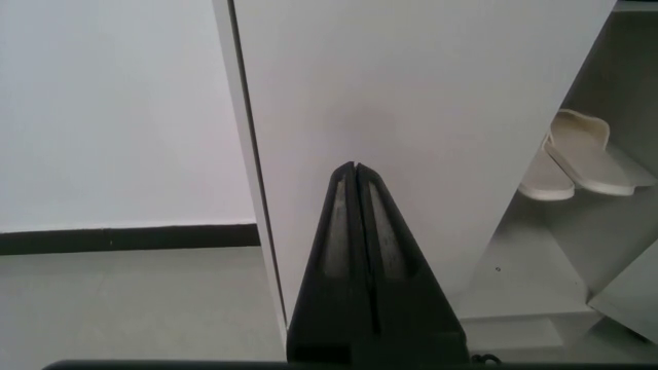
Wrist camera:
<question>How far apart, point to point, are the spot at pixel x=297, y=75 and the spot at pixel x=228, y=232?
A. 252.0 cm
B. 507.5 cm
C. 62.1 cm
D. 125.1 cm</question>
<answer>C. 62.1 cm</answer>
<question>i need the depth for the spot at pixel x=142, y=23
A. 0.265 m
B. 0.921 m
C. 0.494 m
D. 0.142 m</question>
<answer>C. 0.494 m</answer>
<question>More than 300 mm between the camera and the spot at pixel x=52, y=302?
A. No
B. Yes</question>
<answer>B. Yes</answer>
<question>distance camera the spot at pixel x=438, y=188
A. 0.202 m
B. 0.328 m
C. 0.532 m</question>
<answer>B. 0.328 m</answer>
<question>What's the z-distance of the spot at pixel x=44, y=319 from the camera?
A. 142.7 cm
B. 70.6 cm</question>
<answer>B. 70.6 cm</answer>
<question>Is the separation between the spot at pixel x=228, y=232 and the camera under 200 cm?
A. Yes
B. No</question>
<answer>A. Yes</answer>
